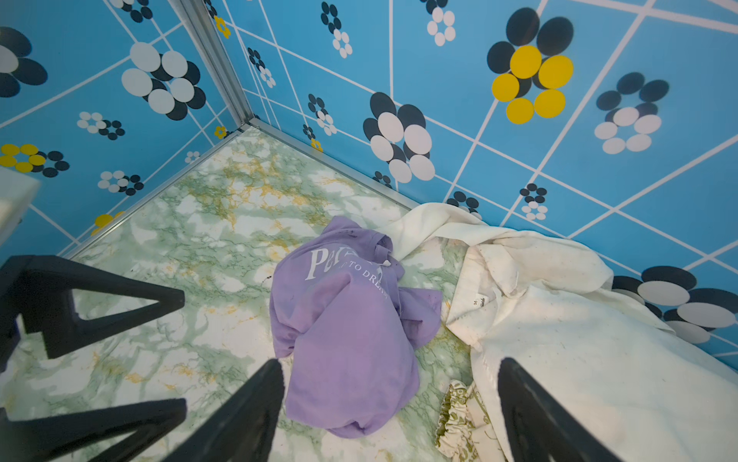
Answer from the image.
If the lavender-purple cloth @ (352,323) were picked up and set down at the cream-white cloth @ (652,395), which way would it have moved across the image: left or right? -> right
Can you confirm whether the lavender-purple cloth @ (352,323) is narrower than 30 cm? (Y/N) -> Y
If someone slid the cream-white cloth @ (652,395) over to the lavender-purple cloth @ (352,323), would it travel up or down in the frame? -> up
